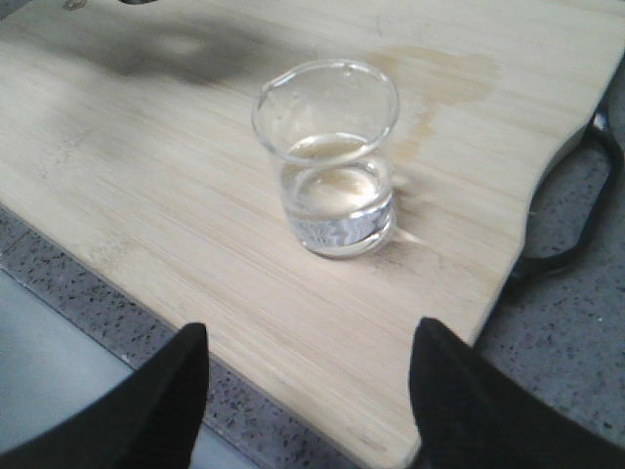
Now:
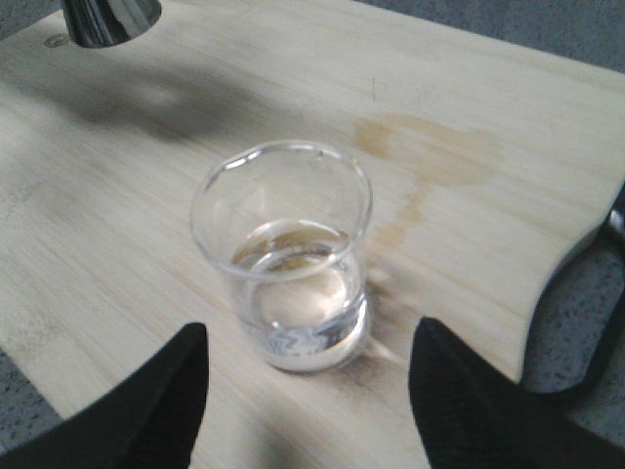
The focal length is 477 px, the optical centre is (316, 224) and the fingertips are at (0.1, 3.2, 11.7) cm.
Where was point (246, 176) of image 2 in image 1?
[289, 93]
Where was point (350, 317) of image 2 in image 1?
[380, 206]
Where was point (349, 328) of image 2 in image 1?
[379, 219]
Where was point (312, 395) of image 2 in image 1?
[354, 273]
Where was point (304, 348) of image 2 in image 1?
[344, 235]
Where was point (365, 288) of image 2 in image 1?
[390, 187]
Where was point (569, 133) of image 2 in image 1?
[556, 51]
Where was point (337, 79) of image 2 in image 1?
[344, 19]
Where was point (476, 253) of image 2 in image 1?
[480, 156]
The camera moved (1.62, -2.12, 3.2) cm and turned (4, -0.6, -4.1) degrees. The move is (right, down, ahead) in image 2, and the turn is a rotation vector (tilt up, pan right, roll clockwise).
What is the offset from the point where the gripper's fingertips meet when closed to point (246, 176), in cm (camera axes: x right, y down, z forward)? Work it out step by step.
In image 1: (289, 93)
Lens distortion: small
Corrected for the turn = (289, 93) rotated by (-4, 0.6, 4.1) degrees = (303, 127)
Shift in x = 303 - 246 = 57 px
Pixels from centre = 303 - 316 = -13 px
Depth = (focal length * move right - pixels from centre * move ahead) / shift = (477 * 1.62 - (-13) * 3.2) / 57 = (772.74 - (-41.6)) / 57 = 814.34 / 57 = 14.3 cm
Right of the camera = (x - centre x) * depth / focal length = (246 - 316) * 14.3 / 477 = -2.1 cm
Down from the camera = (y - centre y) * depth / focal length = (176 - 224) * 14.3 / 477 = -1.4 cm
From the fingertips = (right, down, depth) - fingertips = (-2.1, -1.4, 14.3) - (0.1, 3.2, 11.7) = (-2.2, -4.6, 2.6) cm
If I closed now, would that point be between the fingertips? no
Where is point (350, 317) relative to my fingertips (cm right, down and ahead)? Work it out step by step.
In image 1: (380, 206)
Lens distortion: small
Corrected for the turn = (380, 206) rotated by (-4, 0.6, 4.1) degrees = (385, 244)
Shift in y = 244 - 317 = -73 px
Pixels from centre = 244 - 224 = 20 px
Depth = (focal length * move down - pixels from centre * move ahead) / shift = (477 * (-2.12) - 20 * 3.2) / (-73) = (-1011.24 - 64) / (-73) = -1075.24 / (-73) = 14.7 cm
Right of the camera = (x - centre x) * depth / focal length = (350 - 316) * 14.7 / 477 = 1.0 cm
Down from the camera = (y - centre y) * depth / focal length = (317 - 224) * 14.7 / 477 = 2.9 cm
From the fingertips = (right, down, depth) - fingertips = (1.0, 2.9, 14.7) - (0.1, 3.2, 11.7) = (0.9, -0.3, 3.0) cm
If I closed now, would that point be between the fingertips? no
